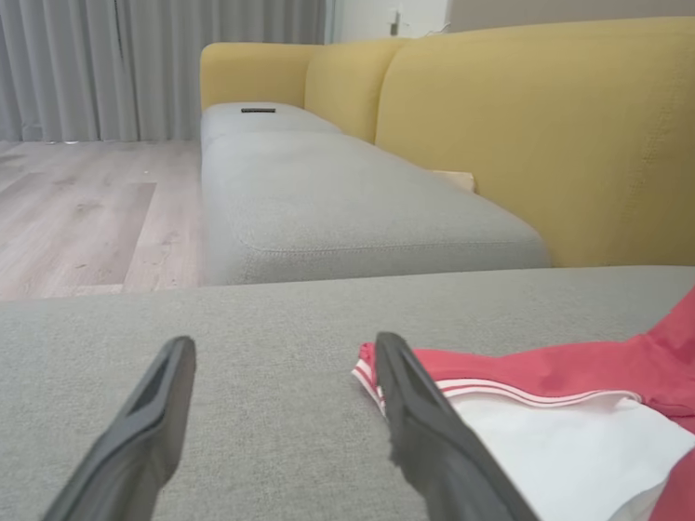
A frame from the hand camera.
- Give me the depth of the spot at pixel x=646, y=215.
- 76.7cm
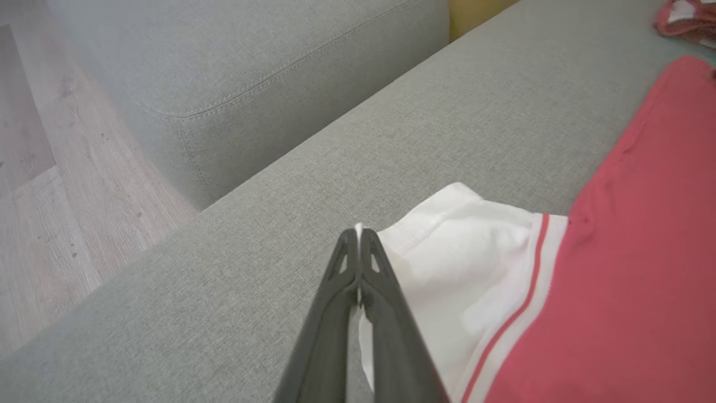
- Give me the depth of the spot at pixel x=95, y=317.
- 17.9cm
